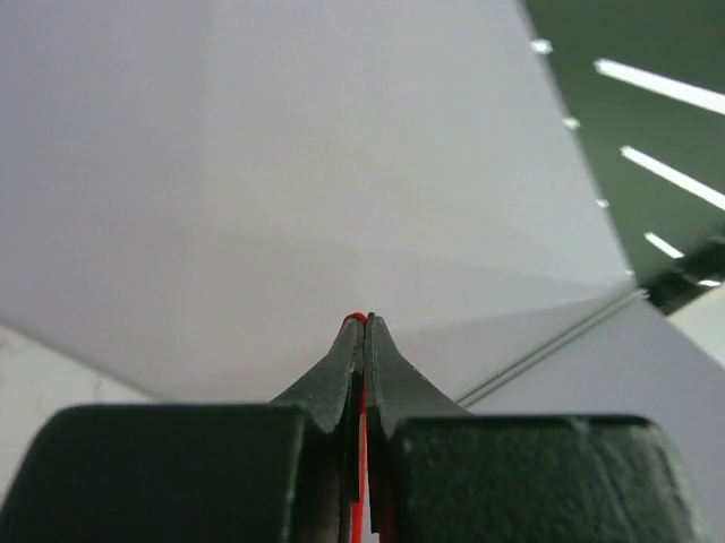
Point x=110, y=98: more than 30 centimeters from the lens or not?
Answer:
yes
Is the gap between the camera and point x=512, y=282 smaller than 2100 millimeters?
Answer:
yes
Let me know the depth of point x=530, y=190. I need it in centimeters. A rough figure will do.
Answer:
about 79 centimeters
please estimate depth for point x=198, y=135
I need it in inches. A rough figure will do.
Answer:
about 24 inches
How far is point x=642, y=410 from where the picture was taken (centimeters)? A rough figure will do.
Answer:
about 92 centimeters
